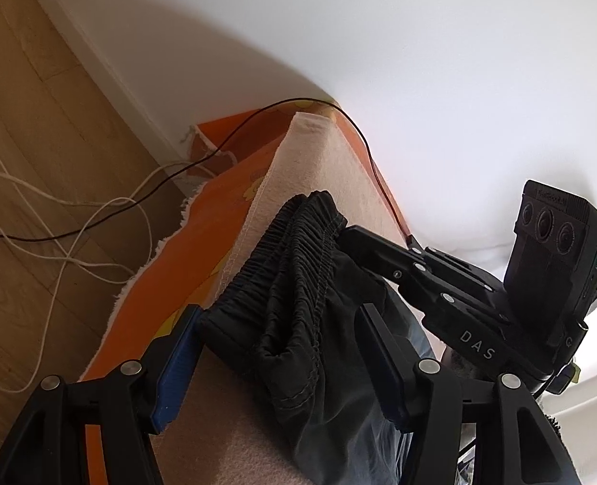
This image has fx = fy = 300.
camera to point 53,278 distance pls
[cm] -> Point 53,278 sits about 30.3 centimeters away.
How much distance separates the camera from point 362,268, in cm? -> I'd say 16.1 centimeters.
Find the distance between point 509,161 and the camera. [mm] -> Point 509,161 sits about 383 millimeters away.
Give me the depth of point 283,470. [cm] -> About 10.7 centimeters from the camera.
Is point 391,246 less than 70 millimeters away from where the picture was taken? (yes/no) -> No
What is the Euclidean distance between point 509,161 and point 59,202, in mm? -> About 715 millimeters.
